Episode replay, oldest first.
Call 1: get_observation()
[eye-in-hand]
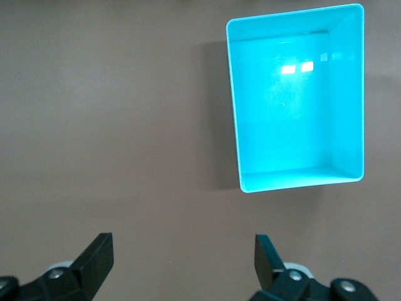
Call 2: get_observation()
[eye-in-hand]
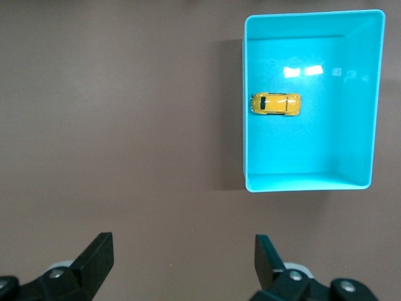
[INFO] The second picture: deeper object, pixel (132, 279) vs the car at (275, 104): Pixel (132, 279).
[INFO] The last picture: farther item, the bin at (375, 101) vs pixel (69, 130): Pixel (69, 130).
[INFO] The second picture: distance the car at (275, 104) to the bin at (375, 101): 17.3 cm.
